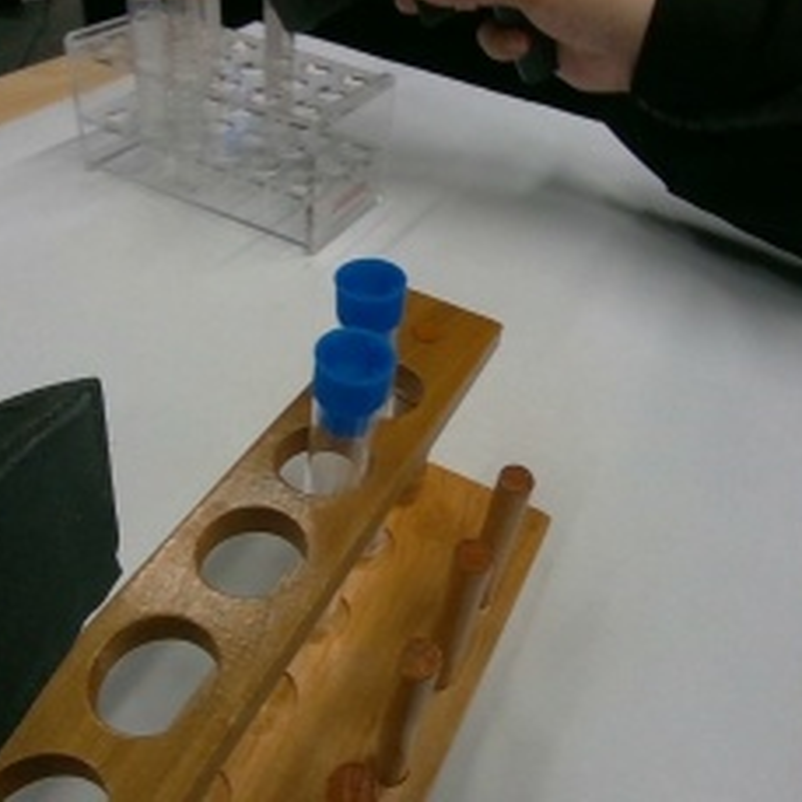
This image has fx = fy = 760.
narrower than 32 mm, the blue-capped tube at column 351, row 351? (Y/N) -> Y.
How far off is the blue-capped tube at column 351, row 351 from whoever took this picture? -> Roughly 0.157 m from the viewpoint.
